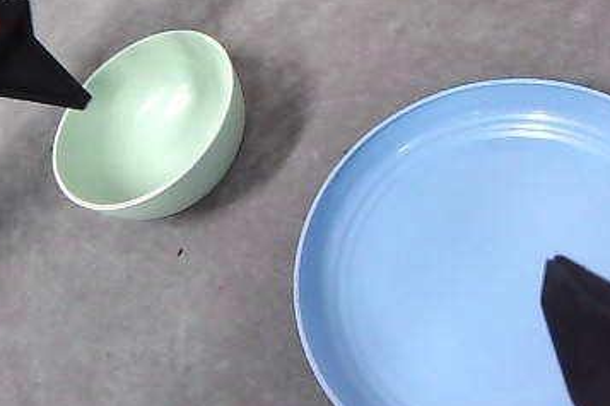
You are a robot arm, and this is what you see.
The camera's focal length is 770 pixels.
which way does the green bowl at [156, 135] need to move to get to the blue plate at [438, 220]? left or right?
right
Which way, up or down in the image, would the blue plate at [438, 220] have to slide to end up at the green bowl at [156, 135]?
up
